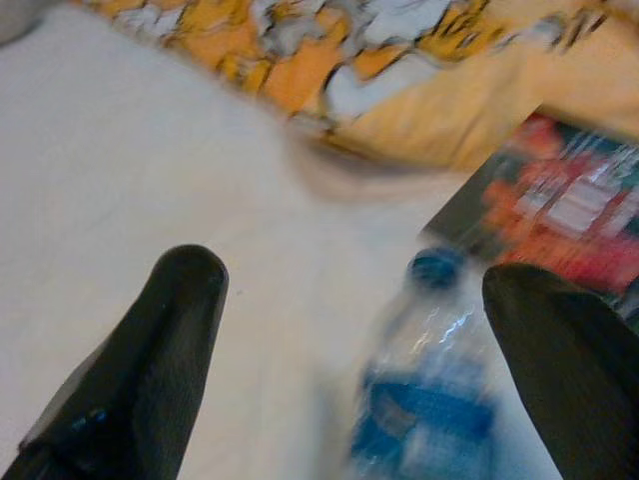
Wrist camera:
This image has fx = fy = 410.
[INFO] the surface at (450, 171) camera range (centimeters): 29.5
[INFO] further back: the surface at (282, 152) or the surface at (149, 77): surface at (149, 77)
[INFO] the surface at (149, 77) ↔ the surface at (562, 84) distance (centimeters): 45.8
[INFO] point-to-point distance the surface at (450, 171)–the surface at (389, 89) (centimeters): 9.3
